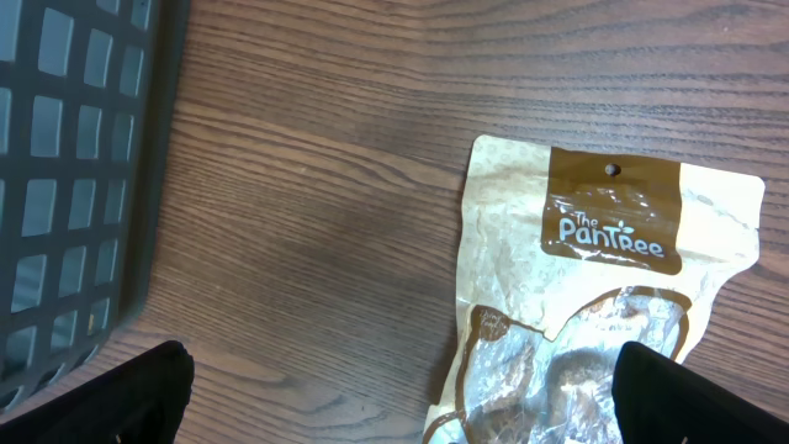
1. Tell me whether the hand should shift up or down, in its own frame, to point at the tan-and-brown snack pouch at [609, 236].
In the end effector's frame, pointing straight at the tan-and-brown snack pouch at [609, 236] requires the gripper to move down.
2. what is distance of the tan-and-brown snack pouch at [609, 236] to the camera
From the lens, the tan-and-brown snack pouch is about 209 mm away.
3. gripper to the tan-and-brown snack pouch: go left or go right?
For alignment with the tan-and-brown snack pouch, the direction of travel is right.
